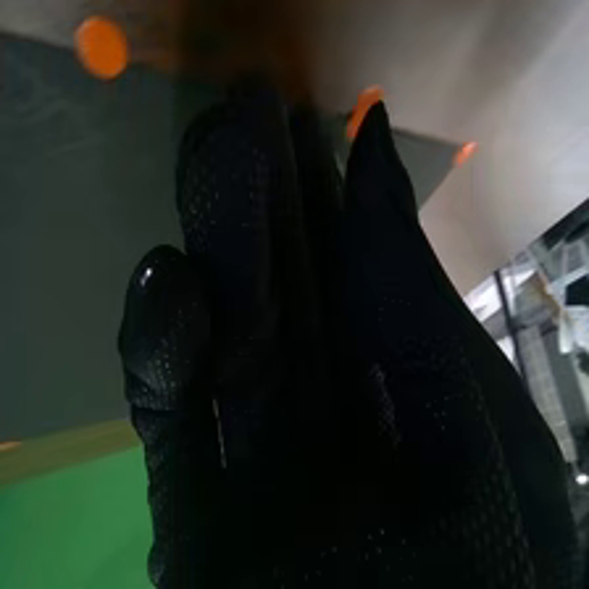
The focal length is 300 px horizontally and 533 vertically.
I need the actual distance from point (53, 40) to point (351, 90), not the on-screen one. Roughly is fine. Say it as you would aloud.
Answer:
one hundred thirteen millimetres
Calculate the distance from point (306, 53) to point (161, 177). Roughly is fine. Say it as you would aloud.
Answer:
seventy millimetres
For this image, determine the depth of point (351, 90). Roughly is fine. Say it as you would aloud.
Answer:
one hundred forty-one millimetres
Tell me whether point (74, 93) is closer to the camera than point (306, 53). (Y/N)
Answer:
Y
Tell me which of point (101, 61) and point (161, 169) is more distant from the lens.
Answer:
point (161, 169)
Point (161, 177) and point (53, 40): which one is nearer to the camera?
Answer:
point (53, 40)
